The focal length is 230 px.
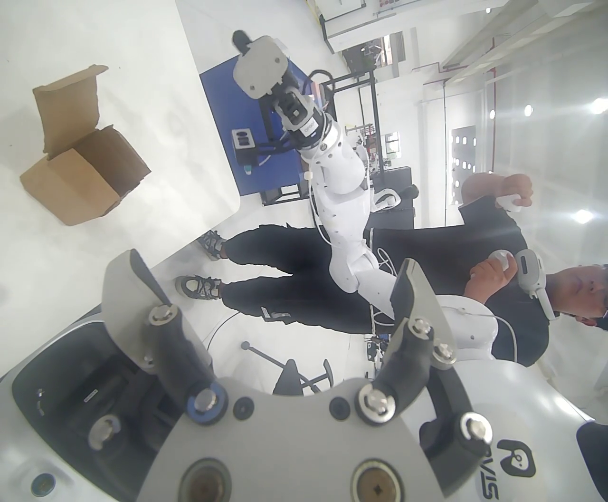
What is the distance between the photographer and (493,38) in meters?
4.547

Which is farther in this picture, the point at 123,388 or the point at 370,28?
the point at 370,28

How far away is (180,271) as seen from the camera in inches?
50.25

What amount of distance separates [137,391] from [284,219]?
2570 millimetres

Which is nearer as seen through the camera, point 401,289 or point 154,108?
point 401,289

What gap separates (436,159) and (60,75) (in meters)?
7.775

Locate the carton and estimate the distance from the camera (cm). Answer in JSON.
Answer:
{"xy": [76, 171], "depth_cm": 24.1}

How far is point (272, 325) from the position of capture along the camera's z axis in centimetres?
213.7

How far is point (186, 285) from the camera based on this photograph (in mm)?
1250

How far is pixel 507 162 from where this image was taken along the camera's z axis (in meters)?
4.972

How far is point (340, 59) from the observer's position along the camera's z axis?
19.737ft

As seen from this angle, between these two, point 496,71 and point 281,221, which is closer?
point 281,221

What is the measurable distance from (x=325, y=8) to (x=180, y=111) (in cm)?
616.4

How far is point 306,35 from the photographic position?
387.9cm

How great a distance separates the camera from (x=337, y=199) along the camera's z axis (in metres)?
0.453

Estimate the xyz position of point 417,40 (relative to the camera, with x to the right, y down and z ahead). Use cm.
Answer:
(311.1, -536.2, 537.2)

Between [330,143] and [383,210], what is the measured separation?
306.2cm

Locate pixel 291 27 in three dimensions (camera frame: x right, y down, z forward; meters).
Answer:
(-0.058, -3.369, 3.239)
